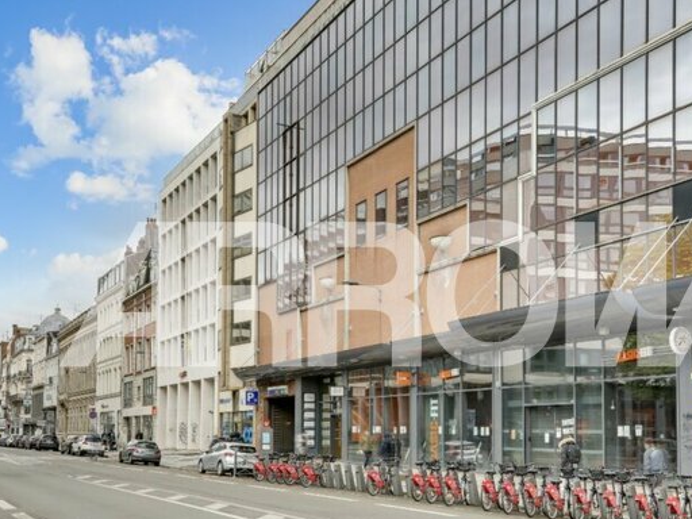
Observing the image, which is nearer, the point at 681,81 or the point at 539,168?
the point at 681,81

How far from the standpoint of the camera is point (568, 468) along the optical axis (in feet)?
63.7

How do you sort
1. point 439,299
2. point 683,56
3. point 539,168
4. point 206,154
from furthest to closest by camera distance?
1. point 206,154
2. point 439,299
3. point 539,168
4. point 683,56

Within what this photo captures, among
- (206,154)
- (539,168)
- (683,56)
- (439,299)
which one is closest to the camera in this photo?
(683,56)

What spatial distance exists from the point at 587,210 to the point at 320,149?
2256 cm

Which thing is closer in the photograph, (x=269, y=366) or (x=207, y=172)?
(x=269, y=366)

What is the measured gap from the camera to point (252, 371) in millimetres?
51106

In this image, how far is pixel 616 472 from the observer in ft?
58.2

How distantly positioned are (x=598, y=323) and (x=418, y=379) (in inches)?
482

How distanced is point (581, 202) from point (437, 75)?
11.0 metres

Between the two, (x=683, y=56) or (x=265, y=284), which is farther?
(x=265, y=284)

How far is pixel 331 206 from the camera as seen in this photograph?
47.0 metres

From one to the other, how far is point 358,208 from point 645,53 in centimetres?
1983

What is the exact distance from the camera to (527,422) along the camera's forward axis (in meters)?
29.9

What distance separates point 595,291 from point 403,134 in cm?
1489

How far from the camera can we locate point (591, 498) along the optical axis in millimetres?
17648

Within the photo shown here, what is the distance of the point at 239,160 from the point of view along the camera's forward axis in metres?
62.6

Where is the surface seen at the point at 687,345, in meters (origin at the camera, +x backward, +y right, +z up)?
(-23.64, 8.04, -2.02)

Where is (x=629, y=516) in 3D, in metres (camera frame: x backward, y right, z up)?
(-16.89, 4.78, -4.35)

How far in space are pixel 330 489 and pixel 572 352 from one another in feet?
25.7

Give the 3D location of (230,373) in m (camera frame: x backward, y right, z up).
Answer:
(-62.60, -7.03, -6.97)

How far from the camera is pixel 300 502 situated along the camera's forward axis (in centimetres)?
2285

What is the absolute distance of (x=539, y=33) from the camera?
1206 inches
